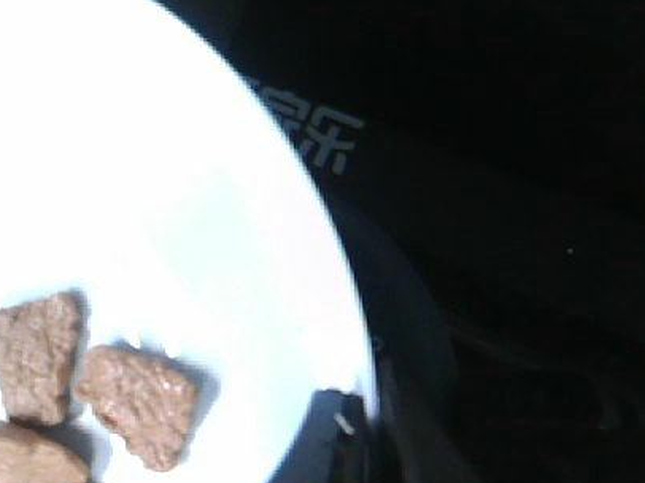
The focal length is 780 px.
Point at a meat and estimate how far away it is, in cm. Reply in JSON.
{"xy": [142, 397], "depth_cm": 14.2}
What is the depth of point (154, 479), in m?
0.144
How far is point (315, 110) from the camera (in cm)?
19.7
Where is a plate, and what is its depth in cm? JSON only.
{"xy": [53, 139], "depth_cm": 14.5}
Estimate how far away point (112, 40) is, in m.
0.129
